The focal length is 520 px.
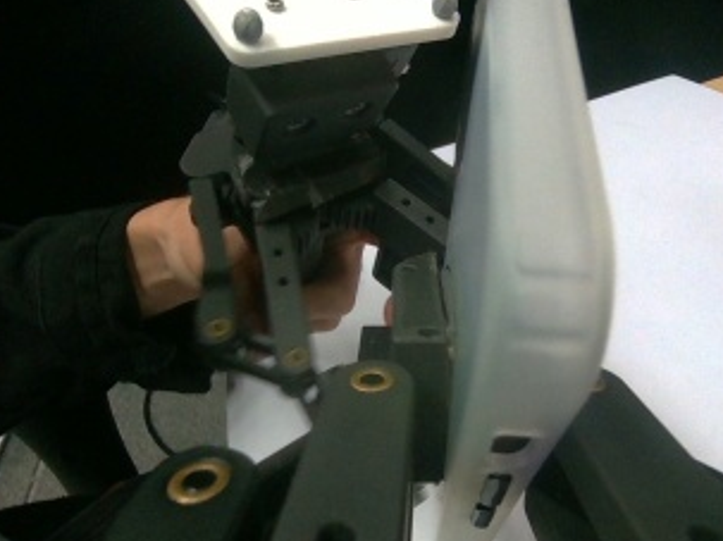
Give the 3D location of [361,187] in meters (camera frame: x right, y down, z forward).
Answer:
(0.000, -0.029, 0.183)

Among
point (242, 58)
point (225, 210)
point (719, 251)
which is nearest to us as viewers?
point (242, 58)

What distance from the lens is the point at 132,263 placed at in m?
0.251

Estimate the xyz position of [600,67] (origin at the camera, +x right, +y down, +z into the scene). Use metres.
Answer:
(0.577, -0.490, 1.211)

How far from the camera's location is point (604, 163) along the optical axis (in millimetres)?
435

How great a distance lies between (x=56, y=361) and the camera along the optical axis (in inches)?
10.54

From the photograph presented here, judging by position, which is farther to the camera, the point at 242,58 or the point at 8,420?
the point at 8,420

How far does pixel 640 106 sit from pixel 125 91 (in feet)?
1.995

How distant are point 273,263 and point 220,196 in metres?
0.037

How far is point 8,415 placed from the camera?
0.284m

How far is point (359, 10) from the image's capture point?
0.483 feet

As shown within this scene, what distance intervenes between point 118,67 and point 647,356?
0.670 m

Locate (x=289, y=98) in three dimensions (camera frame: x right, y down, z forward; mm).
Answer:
(-21, -50, 152)

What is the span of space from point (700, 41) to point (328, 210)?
4.865 ft

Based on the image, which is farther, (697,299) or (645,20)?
(645,20)

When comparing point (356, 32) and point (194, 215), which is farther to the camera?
point (194, 215)

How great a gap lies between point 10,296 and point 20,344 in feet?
0.084

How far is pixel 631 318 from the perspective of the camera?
11.90 inches

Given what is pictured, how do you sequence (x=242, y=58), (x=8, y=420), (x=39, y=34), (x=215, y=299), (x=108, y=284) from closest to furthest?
1. (x=242, y=58)
2. (x=215, y=299)
3. (x=108, y=284)
4. (x=8, y=420)
5. (x=39, y=34)

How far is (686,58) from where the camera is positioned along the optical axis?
1.268 m

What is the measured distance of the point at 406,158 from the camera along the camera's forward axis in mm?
188

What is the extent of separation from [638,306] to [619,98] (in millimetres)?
306

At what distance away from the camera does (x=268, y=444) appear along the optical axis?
0.302 m
